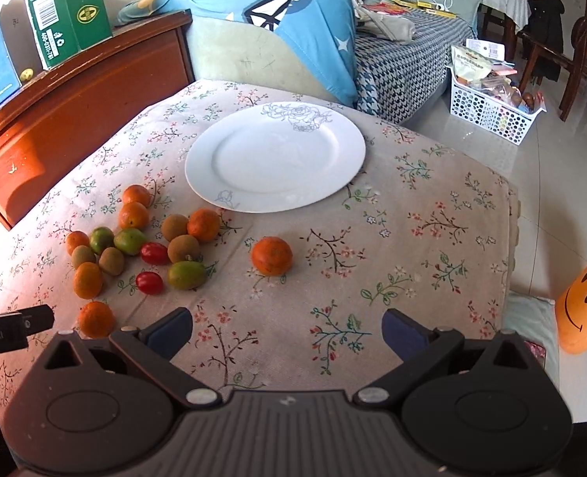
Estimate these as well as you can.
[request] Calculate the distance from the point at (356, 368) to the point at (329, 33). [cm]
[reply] 38.0 centimetres or so.
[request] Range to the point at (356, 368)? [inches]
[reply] It's roughly 7.2 inches from the lens.
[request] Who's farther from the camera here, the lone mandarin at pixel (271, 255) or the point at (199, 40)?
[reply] the point at (199, 40)
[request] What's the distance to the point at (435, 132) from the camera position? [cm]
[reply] Looks like 95.5 centimetres.
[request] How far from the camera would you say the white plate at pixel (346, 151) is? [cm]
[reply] Roughly 30.6 centimetres from the viewpoint.
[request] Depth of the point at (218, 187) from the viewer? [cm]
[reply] The point at (218, 187) sits about 28.8 centimetres away.
